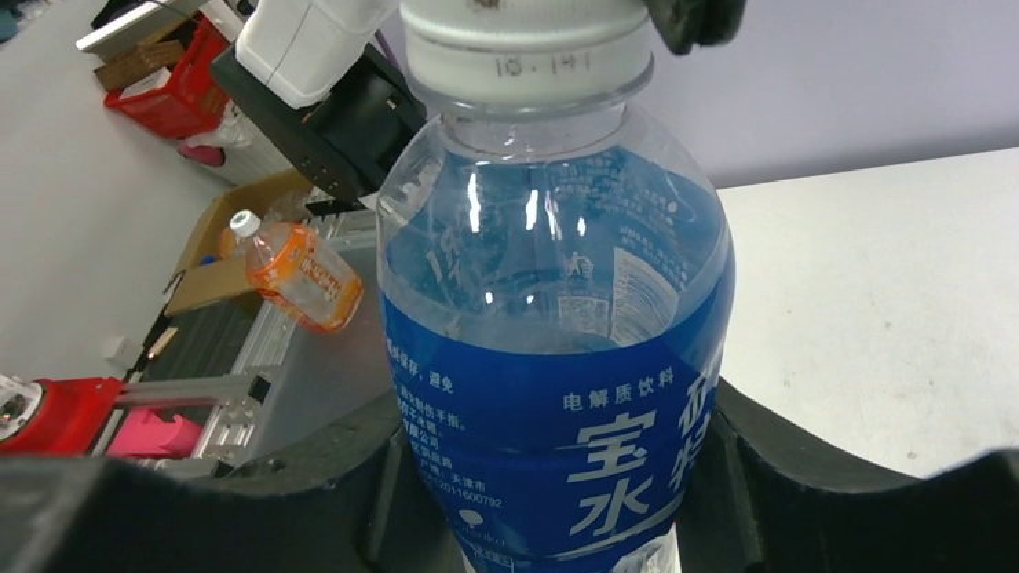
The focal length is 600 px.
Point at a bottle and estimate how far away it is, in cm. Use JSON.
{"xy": [557, 252], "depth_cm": 7.6}
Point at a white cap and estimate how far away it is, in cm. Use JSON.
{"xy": [525, 21], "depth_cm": 6.5}
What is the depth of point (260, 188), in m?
1.47
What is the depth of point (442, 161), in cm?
8.0
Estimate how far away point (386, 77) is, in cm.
44.9
